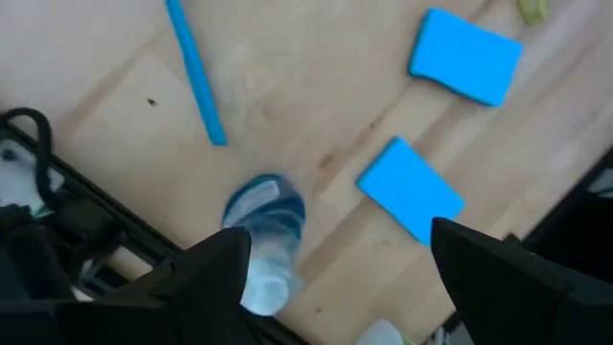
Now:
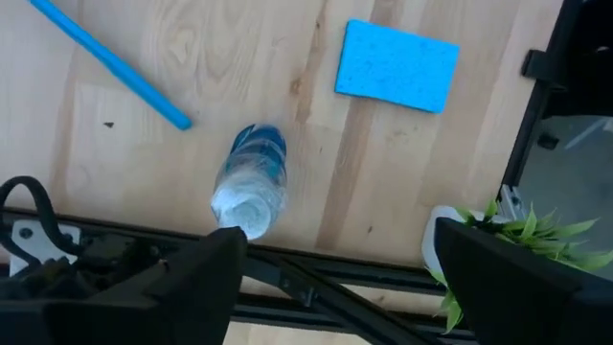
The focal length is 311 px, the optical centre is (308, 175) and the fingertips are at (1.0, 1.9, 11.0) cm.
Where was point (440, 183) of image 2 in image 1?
[393, 301]
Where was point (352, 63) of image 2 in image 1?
[381, 171]
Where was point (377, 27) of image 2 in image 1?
[414, 155]
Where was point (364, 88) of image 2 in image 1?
[380, 194]
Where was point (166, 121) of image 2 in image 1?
[203, 128]
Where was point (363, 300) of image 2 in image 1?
out of view
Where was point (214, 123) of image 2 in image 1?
[244, 152]
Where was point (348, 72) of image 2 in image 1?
[375, 175]
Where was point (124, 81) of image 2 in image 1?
[189, 76]
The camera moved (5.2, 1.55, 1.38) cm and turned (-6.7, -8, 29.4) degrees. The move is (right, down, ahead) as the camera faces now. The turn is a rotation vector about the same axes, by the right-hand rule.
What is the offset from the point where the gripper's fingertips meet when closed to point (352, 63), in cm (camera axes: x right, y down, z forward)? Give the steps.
Same point in image 1: (381, 171)
Lens distortion: small
With the camera's turn undone = (381, 171) rotated by (6.7, 8, -29.4) degrees = (407, 86)
Parallax in x = 407 - 352 = 55 px
Pixels from centre = 407 - 308 = 99 px
Depth = (focal length · move right - pixels from centre · move ahead) / parallax = (311 · 5.2 - 99 · 1.38) / 55 = (1617.2 - 136.62) / 55 = 1480.58 / 55 = 26.9 cm
Right of the camera = (x - centre x) · depth / focal length = (352 - 308) · 26.9 / 311 = 3.8 cm
Down from the camera = (y - centre y) · depth / focal length = (63 - 175) · 26.9 / 311 = -9.7 cm
From the fingertips = (right, down, depth) - fingertips = (3.8, -9.7, 26.9) - (1.0, 1.9, 11.0) = (2.8, -11.6, 15.9) cm
Would the fingertips close on that exact spot? no
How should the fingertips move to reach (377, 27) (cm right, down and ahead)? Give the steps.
Same point in image 1: (414, 155)
Lens distortion: small
With the camera's turn undone = (414, 155) rotated by (6.7, 8, -29.4) degrees = (431, 52)
Parallax in x = 431 - 377 = 54 px
Pixels from centre = 431 - 308 = 123 px
Depth = (focal length · move right - pixels from centre · move ahead) / parallax = (311 · 5.2 - 123 · 1.38) / 54 = (1617.2 - 169.74) / 54 = 1447.46 / 54 = 26.8 cm
Right of the camera = (x - centre x) · depth / focal length = (377 - 308) · 26.8 / 311 = 5.9 cm
Down from the camera = (y - centre y) · depth / focal length = (27 - 175) · 26.8 / 311 = -12.8 cm
From the fingertips = (right, down, depth) - fingertips = (5.9, -12.8, 26.8) - (1.0, 1.9, 11.0) = (4.9, -14.7, 15.8) cm
Would the fingertips close on that exact spot? no
